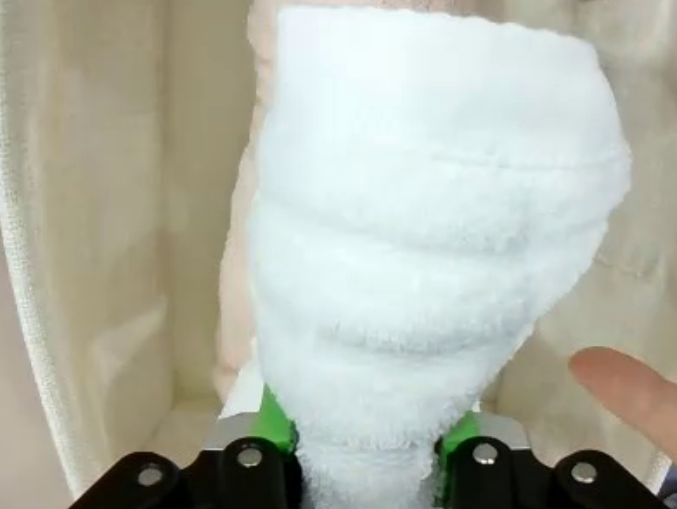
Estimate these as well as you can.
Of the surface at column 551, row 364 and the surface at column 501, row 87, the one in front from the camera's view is the surface at column 501, row 87.
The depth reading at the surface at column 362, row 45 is 3 inches.
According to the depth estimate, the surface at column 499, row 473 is 4 inches from the camera.
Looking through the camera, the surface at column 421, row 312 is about 4 inches away.
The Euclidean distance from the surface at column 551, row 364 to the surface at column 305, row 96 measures 9 inches.
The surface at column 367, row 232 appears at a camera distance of 4 inches.
